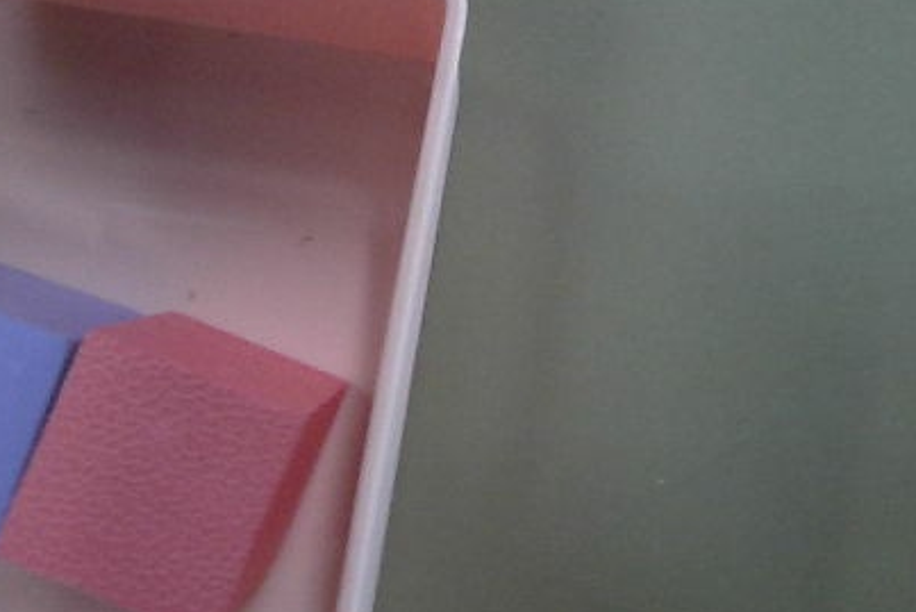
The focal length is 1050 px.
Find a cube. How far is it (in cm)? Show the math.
Location: (157, 499)
Edges: (114, 603), (227, 332)
Span in the image = √((227 - 114)² + (603 - 332)²) = 294 px
Physical span ≈ 8.1 cm
Distance = focal length × physical span / span in the image = 1050 × 8.1 / 294 = 28.9 cm
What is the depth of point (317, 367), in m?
0.33
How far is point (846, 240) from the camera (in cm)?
33.6
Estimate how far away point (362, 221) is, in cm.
33.4
